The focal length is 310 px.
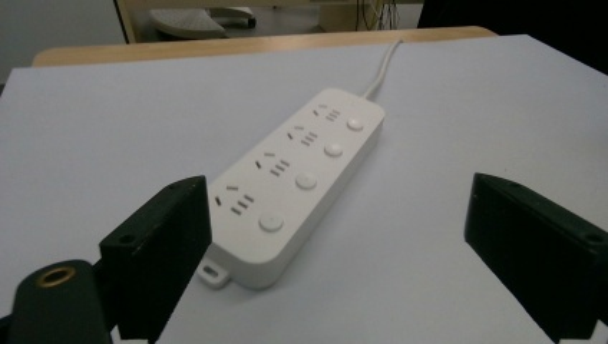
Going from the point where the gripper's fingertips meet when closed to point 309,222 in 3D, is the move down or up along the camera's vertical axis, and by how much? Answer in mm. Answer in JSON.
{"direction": "down", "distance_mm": 26}

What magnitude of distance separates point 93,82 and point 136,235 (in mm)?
344

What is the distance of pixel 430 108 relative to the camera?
0.36 m

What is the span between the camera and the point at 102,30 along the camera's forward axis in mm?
1205

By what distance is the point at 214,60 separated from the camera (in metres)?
0.39

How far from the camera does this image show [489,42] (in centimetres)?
54.1

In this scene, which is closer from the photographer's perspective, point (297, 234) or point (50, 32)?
point (297, 234)

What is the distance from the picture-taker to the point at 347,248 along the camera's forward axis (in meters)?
0.22

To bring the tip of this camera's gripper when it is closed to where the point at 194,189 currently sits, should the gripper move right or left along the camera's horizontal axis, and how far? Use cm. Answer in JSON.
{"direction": "left", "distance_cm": 4.0}

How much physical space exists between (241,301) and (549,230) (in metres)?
0.16

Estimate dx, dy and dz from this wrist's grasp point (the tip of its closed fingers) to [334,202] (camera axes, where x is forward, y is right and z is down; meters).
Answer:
(0.135, 0.015, 0.017)

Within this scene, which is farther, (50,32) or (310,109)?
(50,32)

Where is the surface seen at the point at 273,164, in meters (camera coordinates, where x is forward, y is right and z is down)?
(0.228, -0.023, -0.006)

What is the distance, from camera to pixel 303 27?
2.08 meters

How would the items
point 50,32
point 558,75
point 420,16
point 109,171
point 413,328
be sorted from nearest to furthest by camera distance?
point 413,328
point 109,171
point 558,75
point 50,32
point 420,16

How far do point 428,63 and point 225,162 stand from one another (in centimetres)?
34.2

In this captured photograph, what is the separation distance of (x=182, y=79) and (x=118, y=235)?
1.062 ft

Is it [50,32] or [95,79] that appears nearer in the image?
[95,79]

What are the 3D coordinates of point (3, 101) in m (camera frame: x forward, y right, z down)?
(0.294, -0.285, -0.068)

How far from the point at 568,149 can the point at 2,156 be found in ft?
1.76

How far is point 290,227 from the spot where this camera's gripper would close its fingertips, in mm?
85

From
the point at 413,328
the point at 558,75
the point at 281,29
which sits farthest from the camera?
the point at 281,29

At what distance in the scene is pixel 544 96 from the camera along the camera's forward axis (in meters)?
0.42

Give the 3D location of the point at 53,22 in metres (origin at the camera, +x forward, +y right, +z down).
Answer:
(1.125, -0.913, -0.547)

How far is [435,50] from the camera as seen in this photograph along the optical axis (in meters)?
0.49

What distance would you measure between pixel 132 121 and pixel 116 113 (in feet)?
0.07

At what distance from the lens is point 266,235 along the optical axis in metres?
0.18
